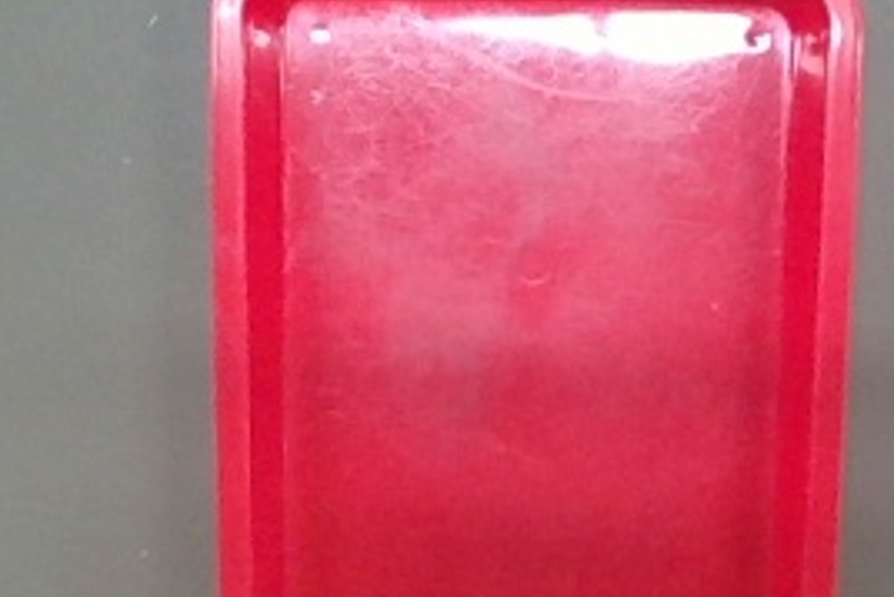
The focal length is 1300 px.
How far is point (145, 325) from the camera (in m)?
0.567
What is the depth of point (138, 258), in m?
0.563
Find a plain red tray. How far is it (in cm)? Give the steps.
Position in the image: (532, 175)
Edge pixels: (217, 322), (844, 330)
Size in pixels = sqrt((844 - 217)**2 + (330 - 322)**2) = 627 px
Actual size ~ 26.1 cm
Distance from the camera = focal length * actual size / size in pixels = 1300 * 26.1 / 627 = 54.1 cm
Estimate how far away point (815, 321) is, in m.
0.542
